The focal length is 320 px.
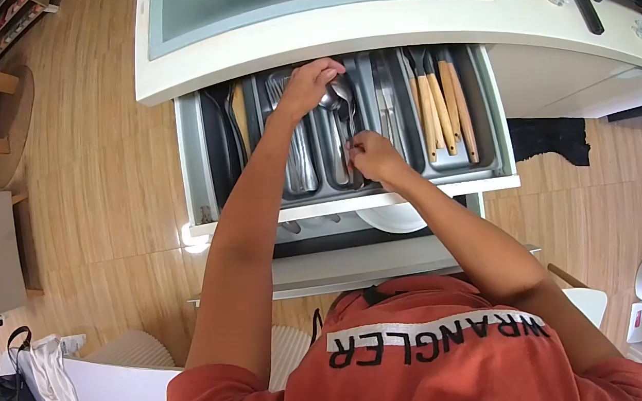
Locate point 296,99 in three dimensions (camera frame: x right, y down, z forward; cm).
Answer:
(-3.3, -14.3, 43.3)

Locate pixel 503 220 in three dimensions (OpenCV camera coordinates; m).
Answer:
(0.782, 0.061, 1.197)

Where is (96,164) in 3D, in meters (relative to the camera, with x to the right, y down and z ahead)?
(-1.178, -0.230, 1.370)

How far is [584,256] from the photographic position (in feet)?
3.712

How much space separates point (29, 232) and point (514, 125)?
111.12 inches

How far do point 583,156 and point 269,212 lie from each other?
5.152 feet

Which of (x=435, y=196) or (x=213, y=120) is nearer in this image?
(x=435, y=196)

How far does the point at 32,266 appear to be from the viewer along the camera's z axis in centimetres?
144.3

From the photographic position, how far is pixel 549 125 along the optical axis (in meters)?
1.125

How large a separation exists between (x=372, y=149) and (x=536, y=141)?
3.882ft

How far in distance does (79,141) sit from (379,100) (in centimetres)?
169.7

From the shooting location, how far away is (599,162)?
112.6cm

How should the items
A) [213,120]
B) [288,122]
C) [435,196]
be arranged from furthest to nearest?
[213,120] → [288,122] → [435,196]

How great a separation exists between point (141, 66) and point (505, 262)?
1.915 feet

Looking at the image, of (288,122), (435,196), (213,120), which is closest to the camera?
(435,196)

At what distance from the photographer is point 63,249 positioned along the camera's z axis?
4.644ft

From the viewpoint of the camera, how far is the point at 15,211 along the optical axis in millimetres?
1346

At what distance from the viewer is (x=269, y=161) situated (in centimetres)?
39.5

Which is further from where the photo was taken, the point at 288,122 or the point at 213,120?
the point at 213,120

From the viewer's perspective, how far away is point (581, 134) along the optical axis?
1.131 metres

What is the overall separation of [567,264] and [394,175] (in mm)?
1335

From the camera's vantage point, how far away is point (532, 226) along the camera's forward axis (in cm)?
117.0
